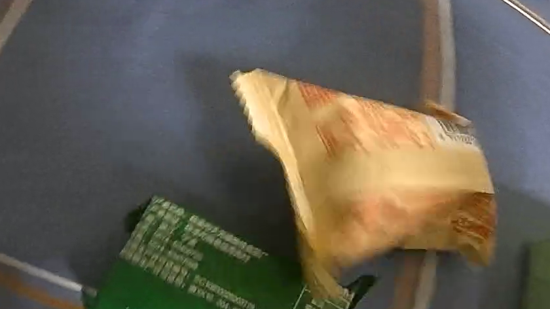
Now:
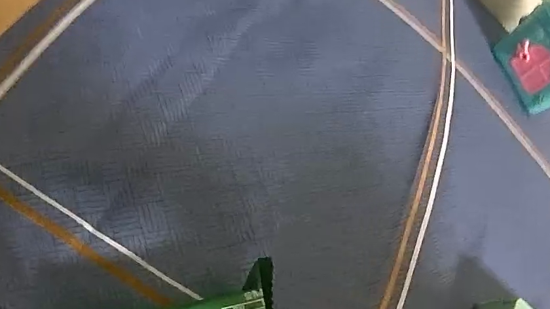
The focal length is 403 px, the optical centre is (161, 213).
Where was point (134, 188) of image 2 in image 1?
[81, 221]
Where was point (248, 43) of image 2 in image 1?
[179, 16]
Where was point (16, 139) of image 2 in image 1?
out of view
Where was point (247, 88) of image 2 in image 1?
[187, 67]
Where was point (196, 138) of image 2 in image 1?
[137, 145]
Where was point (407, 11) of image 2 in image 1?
out of view
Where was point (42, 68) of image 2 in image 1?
out of view
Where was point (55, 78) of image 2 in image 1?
out of view
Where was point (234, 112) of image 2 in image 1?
[177, 100]
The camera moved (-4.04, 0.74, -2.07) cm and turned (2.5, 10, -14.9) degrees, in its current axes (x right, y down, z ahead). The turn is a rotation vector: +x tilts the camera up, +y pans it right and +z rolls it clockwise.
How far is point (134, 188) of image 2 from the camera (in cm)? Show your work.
Match in image 1: (81, 221)
Lens distortion: small
With the camera's turn undone = (81, 221) rotated by (-2.5, -10, 14.9) degrees = (4, 208)
Disparity in x = 4 - 134 = -130 px
Pixels from centre = 4 - 161 = -157 px
Depth = (focal length × move right - pixels from centre × move ahead) / disparity = (403 × (-4.04) - (-157) × (-2.07)) / (-130) = (-1628.12 - 324.99) / (-130) = -1953.11 / (-130) = 15.0 cm
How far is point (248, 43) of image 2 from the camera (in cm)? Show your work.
Match in image 1: (179, 16)
Lens distortion: too large to triangulate
Depth ≈ 17.6 cm
